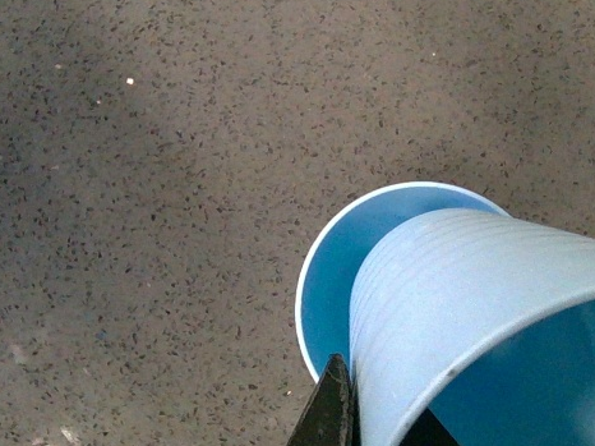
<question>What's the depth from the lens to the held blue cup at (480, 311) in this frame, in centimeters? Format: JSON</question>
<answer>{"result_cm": 7.1}</answer>
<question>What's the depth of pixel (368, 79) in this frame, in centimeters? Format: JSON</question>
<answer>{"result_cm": 24.7}</answer>
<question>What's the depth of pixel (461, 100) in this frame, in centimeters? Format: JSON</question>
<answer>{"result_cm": 24.7}</answer>
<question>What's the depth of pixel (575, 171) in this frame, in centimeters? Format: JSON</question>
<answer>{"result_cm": 24.3}</answer>
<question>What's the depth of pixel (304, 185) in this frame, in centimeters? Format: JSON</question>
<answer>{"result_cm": 23.6}</answer>
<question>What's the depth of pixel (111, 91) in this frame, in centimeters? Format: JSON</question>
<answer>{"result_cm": 24.1}</answer>
